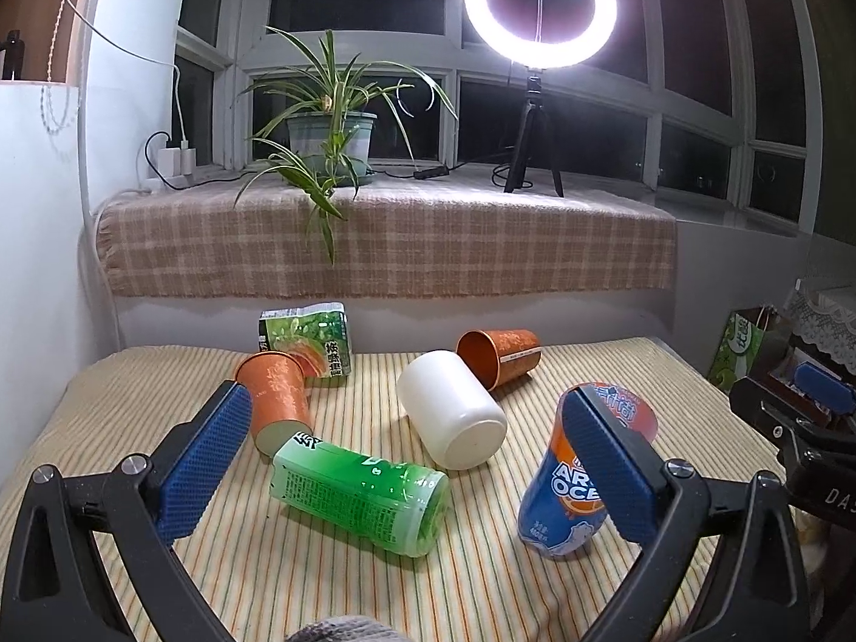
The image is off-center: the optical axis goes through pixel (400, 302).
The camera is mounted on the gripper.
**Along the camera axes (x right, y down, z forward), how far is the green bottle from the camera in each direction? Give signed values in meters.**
[-0.008, 0.132, 0.195]

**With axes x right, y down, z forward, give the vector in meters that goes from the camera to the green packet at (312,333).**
[-0.093, 0.053, 0.372]

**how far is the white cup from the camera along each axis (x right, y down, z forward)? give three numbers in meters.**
[0.039, 0.102, 0.271]

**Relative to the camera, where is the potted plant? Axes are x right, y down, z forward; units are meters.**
[-0.086, -0.261, 0.476]

